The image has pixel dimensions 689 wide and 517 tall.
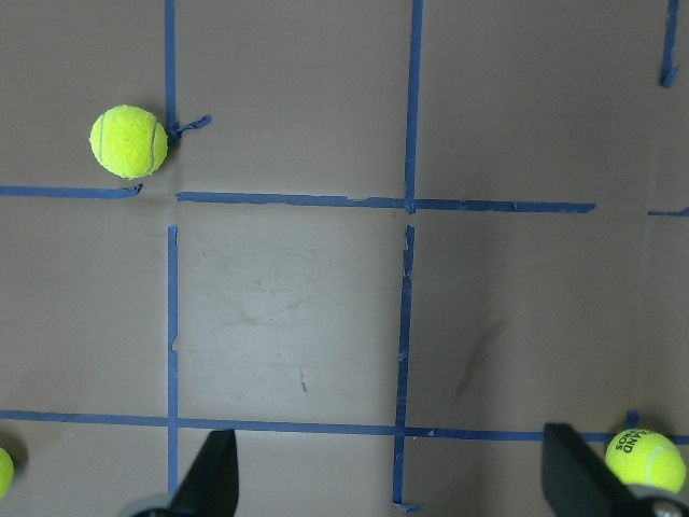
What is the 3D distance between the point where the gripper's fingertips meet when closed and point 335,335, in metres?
0.358

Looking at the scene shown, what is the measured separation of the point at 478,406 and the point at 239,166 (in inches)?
13.75

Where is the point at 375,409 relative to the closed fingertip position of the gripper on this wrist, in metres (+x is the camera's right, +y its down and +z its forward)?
(0.016, 0.102, 0.364)

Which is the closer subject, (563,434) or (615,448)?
(563,434)

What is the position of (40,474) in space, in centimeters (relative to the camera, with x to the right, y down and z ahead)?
(-33.6, 23.6, 53.9)

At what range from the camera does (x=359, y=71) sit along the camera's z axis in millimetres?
486

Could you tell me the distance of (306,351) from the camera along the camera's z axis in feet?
1.702

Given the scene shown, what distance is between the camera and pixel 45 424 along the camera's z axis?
53.3cm

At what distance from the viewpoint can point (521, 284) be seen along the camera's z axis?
507mm

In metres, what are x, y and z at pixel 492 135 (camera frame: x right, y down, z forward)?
(0.141, -0.121, 0.491)

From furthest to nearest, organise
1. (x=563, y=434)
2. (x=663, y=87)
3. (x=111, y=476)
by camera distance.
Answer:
(x=111, y=476) → (x=663, y=87) → (x=563, y=434)

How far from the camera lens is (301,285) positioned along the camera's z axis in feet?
1.677

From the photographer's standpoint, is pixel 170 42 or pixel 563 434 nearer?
pixel 563 434

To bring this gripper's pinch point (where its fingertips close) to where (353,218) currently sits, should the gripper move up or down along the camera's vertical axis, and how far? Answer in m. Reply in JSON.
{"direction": "up", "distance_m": 0.098}

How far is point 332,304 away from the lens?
0.513 metres

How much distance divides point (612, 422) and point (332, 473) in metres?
0.300

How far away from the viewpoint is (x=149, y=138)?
450mm

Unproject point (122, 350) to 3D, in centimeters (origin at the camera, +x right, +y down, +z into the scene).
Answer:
(-23.8, 9.8, 52.2)

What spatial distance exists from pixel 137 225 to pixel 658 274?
531mm

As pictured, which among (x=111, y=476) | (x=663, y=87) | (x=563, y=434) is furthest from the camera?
(x=111, y=476)

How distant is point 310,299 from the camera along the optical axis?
1.682ft

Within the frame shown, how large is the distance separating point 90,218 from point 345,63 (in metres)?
0.300

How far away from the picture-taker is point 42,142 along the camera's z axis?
49.9 cm

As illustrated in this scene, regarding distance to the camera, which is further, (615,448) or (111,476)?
(111,476)

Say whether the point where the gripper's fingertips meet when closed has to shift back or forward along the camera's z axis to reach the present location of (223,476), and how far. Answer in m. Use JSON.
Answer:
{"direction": "back", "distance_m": 0.030}

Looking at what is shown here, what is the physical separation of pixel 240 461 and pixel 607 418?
39.1 centimetres

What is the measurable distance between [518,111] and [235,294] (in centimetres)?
33.7
